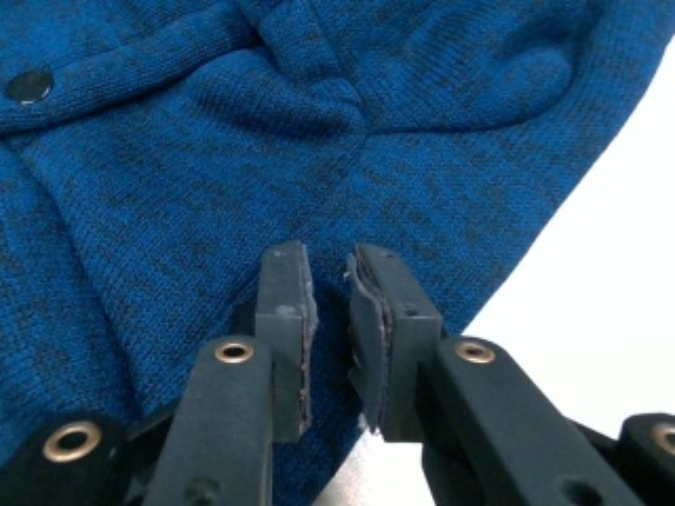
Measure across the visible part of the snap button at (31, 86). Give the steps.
Physical size ≈ 1.2 cm
Opposite edges: (9, 97), (51, 77)
Size in the image = √((51 − 9)² + (97 − 77)²) = 47 px
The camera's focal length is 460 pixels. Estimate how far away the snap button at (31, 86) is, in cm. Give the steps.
Depth = focal length × physical size ÷ size in the image = 460 × 1.2 ÷ 47 = 11.7 cm
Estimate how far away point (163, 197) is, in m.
0.096
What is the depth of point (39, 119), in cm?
11.0
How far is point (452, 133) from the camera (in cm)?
11.6
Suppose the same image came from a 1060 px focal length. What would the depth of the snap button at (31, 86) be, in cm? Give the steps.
Depth = focal length × physical size ÷ size in the image = 1060 × 1.2 ÷ 47 = 27.1 cm
